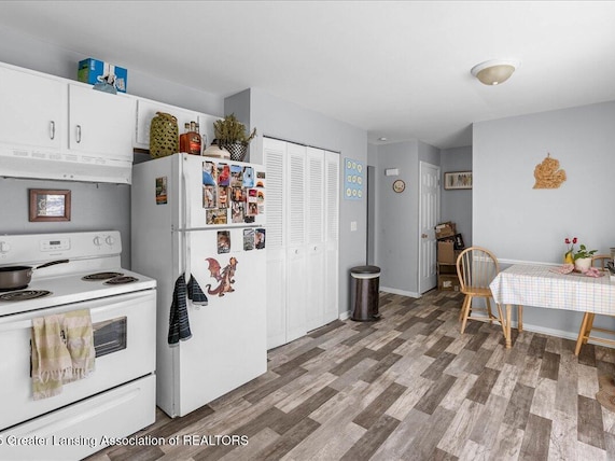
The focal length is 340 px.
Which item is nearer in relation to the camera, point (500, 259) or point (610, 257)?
point (610, 257)

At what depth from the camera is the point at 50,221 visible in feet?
7.90

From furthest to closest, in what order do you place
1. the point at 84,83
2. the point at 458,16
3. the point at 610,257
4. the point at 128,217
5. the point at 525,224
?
the point at 525,224
the point at 610,257
the point at 128,217
the point at 84,83
the point at 458,16

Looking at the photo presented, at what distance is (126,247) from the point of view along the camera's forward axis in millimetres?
2776

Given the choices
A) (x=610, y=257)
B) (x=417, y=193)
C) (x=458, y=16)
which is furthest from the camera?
(x=417, y=193)

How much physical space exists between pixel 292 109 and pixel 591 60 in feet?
8.28

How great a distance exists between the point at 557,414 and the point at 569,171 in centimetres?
263

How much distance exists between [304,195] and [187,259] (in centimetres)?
172

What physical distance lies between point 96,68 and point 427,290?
17.0 ft

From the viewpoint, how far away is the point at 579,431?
208cm

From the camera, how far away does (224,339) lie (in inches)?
98.9

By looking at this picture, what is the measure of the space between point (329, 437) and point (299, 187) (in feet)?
7.68

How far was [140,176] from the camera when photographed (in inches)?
102

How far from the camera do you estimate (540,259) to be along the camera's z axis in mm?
3850

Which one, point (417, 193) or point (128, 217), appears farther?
point (417, 193)

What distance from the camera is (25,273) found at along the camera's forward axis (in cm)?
202

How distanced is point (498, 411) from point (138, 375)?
2.39 m

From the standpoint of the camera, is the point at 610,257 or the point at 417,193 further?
the point at 417,193

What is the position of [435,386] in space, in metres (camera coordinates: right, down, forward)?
(1.01, 1.22, 2.65)

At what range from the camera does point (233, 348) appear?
257 cm

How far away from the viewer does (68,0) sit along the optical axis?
1932mm

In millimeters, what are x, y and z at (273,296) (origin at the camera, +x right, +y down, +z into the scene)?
(-338, 657, 3396)

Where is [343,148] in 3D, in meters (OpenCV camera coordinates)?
(0.45, -1.03, 4.27)
